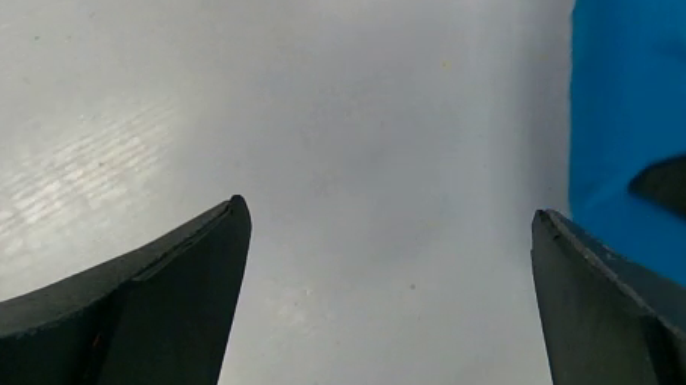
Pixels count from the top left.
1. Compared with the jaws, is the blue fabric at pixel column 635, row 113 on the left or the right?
Right.
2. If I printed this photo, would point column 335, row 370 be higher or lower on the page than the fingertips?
Lower.
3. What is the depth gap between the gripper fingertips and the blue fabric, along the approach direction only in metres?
0.126 metres.
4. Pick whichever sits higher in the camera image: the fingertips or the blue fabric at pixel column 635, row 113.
The blue fabric at pixel column 635, row 113.
